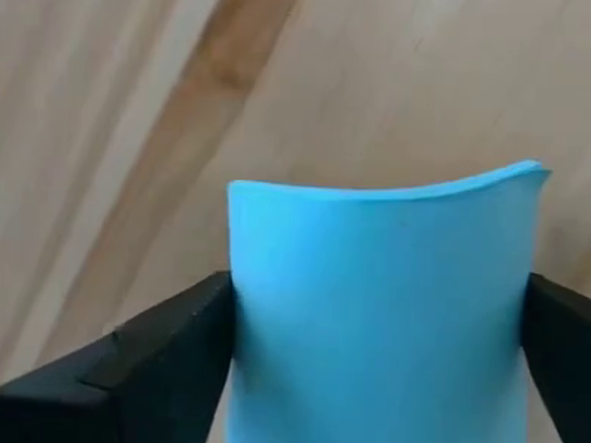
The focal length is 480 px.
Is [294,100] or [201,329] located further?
[294,100]

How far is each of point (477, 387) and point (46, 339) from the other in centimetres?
10.3

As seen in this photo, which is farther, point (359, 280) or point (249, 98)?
point (249, 98)

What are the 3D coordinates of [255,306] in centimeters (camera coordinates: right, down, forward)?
(-0.8, 1.7, 9.5)

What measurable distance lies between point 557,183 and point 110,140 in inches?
4.08

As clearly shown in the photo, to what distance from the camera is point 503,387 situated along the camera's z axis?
0.096 m

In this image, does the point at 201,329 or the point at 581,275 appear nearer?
the point at 201,329

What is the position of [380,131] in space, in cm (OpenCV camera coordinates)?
(1.9, -2.0, 10.8)

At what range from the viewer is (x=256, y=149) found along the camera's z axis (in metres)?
0.111

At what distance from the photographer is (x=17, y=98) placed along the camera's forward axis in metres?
0.114

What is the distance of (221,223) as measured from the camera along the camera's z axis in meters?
0.116

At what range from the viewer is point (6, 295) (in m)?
0.124

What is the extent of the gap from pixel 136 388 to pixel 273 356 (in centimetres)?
3.4

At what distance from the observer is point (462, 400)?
91 millimetres

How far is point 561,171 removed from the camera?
0.348 feet

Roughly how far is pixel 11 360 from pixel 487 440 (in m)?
0.115

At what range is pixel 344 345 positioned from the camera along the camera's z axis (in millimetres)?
87

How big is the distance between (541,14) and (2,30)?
0.388ft

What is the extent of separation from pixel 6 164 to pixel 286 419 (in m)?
0.086

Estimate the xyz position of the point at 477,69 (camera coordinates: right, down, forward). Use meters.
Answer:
(0.040, -0.034, 0.103)

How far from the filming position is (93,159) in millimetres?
115
